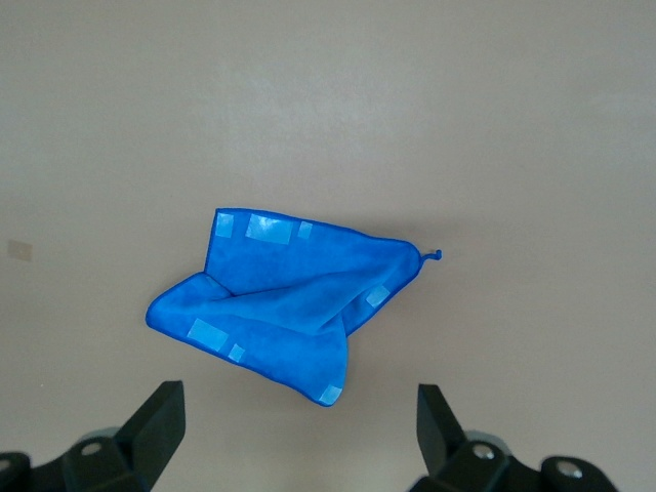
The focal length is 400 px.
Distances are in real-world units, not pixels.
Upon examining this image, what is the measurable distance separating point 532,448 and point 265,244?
1.618 ft

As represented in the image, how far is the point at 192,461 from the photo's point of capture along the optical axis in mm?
578

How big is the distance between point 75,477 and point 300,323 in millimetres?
411

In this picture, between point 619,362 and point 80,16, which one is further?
point 619,362

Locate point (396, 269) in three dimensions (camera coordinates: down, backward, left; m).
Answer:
(0.028, -0.511, -0.084)

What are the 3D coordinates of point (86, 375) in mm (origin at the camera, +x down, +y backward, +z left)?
(178, -547, 340)

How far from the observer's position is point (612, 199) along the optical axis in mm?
510

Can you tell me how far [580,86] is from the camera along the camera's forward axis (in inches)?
18.96

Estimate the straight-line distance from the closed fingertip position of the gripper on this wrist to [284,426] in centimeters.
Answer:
45.6

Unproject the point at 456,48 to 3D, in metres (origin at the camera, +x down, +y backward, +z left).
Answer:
(-0.238, -0.470, -0.151)

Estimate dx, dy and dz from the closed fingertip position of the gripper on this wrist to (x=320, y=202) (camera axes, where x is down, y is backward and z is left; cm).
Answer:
(-11.7, -34.2, 0.2)

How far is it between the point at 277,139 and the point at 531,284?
38.5 centimetres

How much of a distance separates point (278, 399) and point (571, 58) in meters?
0.581

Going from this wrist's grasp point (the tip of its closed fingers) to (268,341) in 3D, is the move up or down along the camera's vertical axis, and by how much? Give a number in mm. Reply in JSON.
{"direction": "down", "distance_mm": 69}

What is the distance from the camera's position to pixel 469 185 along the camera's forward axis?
1.653ft

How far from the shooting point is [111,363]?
54.5 cm

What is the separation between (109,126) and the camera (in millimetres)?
481

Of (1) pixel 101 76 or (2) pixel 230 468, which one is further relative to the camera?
(2) pixel 230 468

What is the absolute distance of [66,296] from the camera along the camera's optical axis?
524 millimetres

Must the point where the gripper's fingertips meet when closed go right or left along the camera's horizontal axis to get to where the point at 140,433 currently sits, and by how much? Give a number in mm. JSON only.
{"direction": "left", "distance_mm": 45}

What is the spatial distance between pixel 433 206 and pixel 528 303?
191 millimetres

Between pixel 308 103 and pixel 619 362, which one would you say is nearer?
pixel 308 103

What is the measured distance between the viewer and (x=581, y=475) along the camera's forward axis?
0.302ft

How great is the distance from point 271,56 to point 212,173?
0.157 metres

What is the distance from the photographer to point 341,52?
0.469 m
